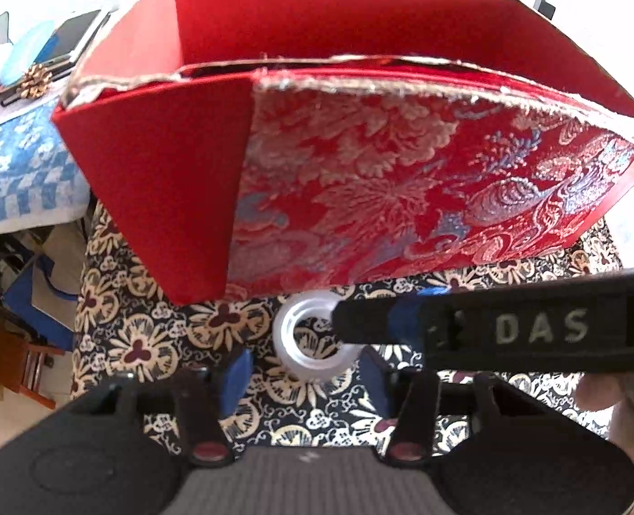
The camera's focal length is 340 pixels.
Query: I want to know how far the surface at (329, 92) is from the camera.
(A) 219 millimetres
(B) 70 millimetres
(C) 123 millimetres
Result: B
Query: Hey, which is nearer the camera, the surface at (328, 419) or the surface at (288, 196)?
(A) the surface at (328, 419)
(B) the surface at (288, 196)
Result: B
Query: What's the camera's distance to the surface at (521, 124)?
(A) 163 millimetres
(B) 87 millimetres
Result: B
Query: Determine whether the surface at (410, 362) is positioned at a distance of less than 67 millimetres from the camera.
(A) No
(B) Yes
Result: A
